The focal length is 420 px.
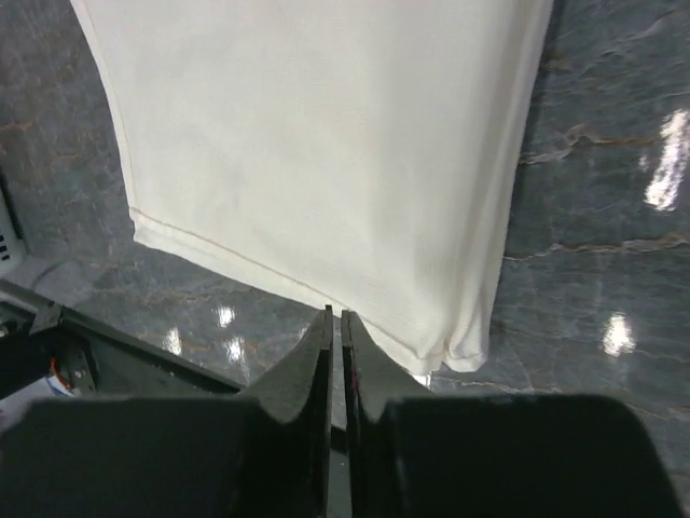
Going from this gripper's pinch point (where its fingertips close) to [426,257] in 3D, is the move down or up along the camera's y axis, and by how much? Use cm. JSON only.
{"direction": "up", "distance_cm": 2.2}

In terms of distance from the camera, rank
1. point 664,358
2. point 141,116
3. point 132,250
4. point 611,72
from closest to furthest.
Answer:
point 611,72 < point 664,358 < point 141,116 < point 132,250

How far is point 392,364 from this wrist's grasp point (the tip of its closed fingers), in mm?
56

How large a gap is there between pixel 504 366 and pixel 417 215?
0.267ft

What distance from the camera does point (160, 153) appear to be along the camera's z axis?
26.8 centimetres

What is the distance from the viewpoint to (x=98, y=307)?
395 mm

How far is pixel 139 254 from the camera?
324mm

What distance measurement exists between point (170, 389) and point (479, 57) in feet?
1.174

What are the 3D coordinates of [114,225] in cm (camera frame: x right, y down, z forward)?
(-17.8, -2.7, 32.7)

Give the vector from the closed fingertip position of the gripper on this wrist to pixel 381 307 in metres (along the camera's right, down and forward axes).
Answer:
(0.022, 0.003, 0.070)

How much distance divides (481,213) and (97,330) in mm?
399

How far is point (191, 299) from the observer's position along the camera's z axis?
31.0 centimetres

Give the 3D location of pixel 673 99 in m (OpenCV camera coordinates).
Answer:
(0.104, -0.050, 0.131)

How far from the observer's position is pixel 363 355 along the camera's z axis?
0.100 m

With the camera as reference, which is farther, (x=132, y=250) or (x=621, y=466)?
(x=132, y=250)

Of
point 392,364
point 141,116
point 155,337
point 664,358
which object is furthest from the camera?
point 155,337

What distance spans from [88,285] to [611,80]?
420 mm

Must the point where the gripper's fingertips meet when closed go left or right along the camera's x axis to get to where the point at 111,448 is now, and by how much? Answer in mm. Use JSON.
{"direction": "left", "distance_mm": 16}

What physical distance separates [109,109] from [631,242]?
305 mm

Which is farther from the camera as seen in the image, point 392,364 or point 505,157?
point 505,157

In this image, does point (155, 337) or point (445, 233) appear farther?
point (155, 337)

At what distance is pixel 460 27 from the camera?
15.4 cm

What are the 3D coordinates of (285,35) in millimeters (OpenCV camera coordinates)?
(-26, -103, 191)

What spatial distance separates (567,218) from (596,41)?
60mm

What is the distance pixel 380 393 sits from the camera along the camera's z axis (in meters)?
0.077

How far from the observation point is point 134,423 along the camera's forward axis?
0.033 metres

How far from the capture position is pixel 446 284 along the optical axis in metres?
0.190
